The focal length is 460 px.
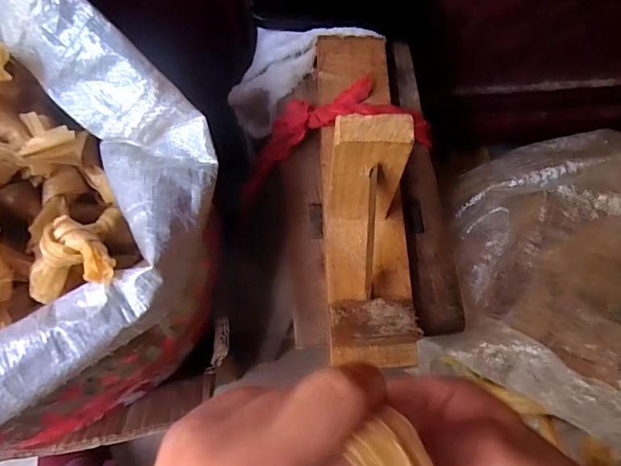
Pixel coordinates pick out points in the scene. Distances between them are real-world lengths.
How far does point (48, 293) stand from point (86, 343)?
0.192ft

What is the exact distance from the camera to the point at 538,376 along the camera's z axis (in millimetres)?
302

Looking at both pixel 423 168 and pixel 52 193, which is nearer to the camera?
pixel 52 193

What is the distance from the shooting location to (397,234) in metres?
0.338

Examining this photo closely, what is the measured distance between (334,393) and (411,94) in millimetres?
329

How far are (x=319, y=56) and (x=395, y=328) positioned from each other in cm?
24.0

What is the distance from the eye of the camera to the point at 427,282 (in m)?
0.346

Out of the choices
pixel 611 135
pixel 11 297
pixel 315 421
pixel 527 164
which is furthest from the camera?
pixel 611 135

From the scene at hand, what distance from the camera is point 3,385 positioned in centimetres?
19.3

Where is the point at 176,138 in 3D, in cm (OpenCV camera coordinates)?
(-8.1, -5.7, 28.0)

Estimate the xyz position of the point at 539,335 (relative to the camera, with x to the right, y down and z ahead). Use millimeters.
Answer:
(173, 78, 348)

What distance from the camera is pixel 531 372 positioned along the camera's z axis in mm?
306

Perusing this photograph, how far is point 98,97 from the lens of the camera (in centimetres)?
26.6

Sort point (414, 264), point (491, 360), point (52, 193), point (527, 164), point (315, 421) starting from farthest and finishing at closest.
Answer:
point (527, 164) > point (414, 264) > point (491, 360) > point (52, 193) > point (315, 421)

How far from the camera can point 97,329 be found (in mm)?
205

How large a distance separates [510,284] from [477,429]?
0.238 m

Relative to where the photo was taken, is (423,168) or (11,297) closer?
(11,297)

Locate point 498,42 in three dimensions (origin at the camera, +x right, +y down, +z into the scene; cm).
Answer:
(25.4, -25.7, 62.2)

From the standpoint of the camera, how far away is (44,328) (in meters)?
0.201

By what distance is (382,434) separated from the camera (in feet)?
0.512

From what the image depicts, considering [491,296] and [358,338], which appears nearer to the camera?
[358,338]

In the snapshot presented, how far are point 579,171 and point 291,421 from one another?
328 mm
